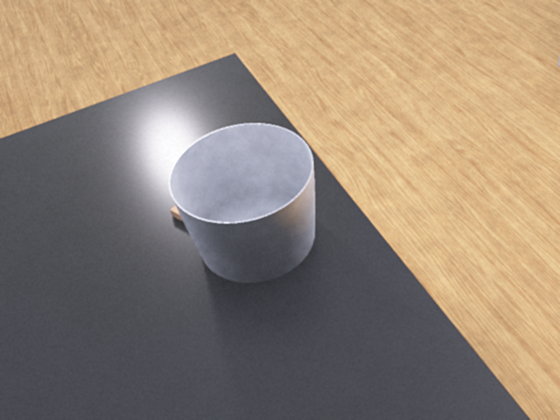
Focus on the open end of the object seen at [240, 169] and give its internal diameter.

18.4 cm

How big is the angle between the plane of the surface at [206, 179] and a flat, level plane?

85°

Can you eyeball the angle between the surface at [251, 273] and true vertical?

6°

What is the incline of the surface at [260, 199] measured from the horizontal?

0°

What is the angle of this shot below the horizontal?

45°

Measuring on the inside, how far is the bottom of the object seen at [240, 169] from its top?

12.2 cm

